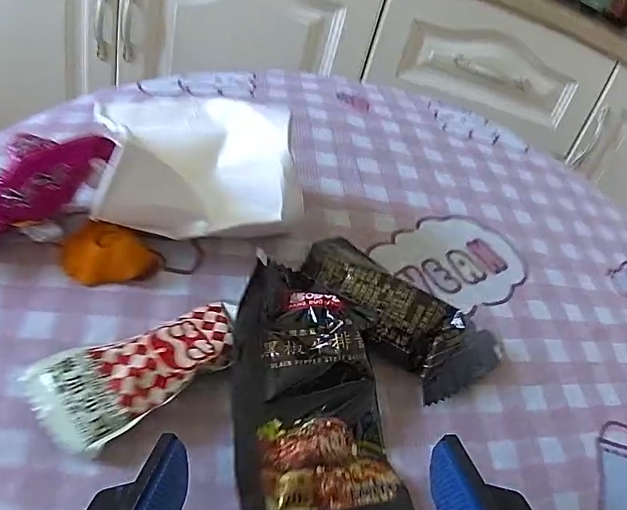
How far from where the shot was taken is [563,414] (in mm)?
178

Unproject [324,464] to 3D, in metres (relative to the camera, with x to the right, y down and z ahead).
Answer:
(0.003, 0.060, 0.135)

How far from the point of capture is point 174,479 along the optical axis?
0.099 metres

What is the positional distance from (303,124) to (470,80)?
55.6 centimetres

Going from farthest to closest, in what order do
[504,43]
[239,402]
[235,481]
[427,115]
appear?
1. [504,43]
2. [427,115]
3. [239,402]
4. [235,481]

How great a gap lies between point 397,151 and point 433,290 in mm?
110

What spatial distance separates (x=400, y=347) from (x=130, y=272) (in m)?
0.103

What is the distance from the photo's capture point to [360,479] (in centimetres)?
13.5

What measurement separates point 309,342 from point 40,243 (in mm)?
119

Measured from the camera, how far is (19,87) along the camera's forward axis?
0.756 metres

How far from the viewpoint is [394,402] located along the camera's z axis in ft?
0.544

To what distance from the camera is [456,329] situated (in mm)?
173

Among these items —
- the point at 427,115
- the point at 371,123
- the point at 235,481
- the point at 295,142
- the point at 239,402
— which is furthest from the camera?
the point at 427,115

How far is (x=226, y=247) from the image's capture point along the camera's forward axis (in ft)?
0.666

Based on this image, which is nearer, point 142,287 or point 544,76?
point 142,287

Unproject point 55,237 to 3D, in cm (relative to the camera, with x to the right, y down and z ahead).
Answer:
(-10.5, -1.0, 18.3)

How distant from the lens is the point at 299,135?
279mm

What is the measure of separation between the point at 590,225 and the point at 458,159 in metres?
0.099

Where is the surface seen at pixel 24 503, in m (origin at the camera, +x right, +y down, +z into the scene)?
(-0.084, 0.068, 0.111)

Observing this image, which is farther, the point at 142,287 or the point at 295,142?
the point at 295,142

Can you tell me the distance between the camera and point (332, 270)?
189mm

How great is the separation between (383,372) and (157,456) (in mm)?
96

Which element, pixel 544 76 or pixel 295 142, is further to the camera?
pixel 544 76
